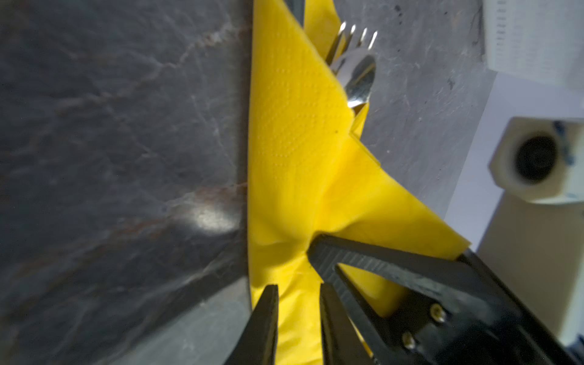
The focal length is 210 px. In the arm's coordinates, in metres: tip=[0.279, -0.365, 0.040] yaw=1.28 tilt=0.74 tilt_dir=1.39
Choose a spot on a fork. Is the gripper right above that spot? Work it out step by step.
Fork: pixel (333, 51)
Where the gripper would land: (276, 280)
Error right in the picture ~ 0.038 m
Error up in the picture ~ 0.098 m
Picture right, in the arm's axes = (cos(yaw), sin(yaw)) = (cos(1.28), sin(1.28)) = (0.287, 0.958)
Picture up, in the arm's axes = (-sin(yaw), cos(yaw)) = (-0.958, 0.287)
Move = error right * picture right + error up * picture up = 0.038 * (0.287, 0.958) + 0.098 * (-0.958, 0.287) = (-0.083, 0.065) m
Goal = tip + move = (0.279, -0.365) + (-0.083, 0.065) = (0.196, -0.300) m
Length of the move = sqrt((-0.083)**2 + 0.065**2) = 0.105 m
Lined up (within 0.02 m)? 0.105 >= 0.02, so no
